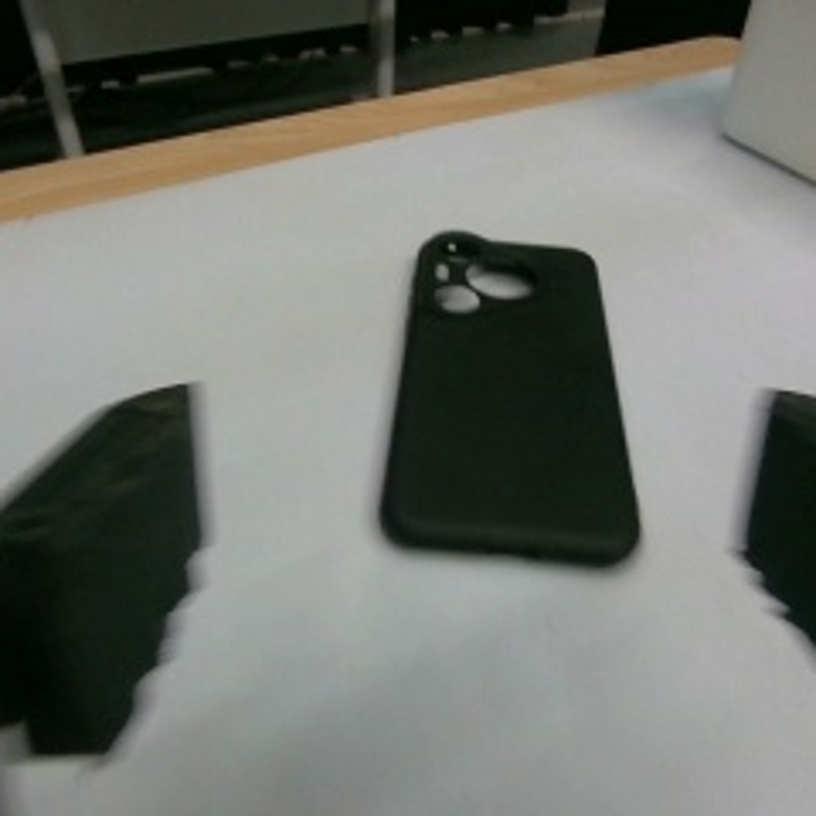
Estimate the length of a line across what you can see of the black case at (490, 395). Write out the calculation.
Physical size ≈ 7.5 cm
Endpoints: (399, 386), (619, 409)
Size in the image = √((619 - 399)² + (409 - 386)²) = 221 px
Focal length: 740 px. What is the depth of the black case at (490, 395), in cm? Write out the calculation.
Distance = focal length × physical size / size in the image = 740 × 7.5 / 221 = 25.1 cm
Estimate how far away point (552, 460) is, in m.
0.23
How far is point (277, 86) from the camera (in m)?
2.02
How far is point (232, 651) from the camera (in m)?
0.19
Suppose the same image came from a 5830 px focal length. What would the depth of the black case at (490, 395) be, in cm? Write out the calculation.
Distance = focal length × physical size / size in the image = 5830 × 7.5 / 221 = 197.9 cm
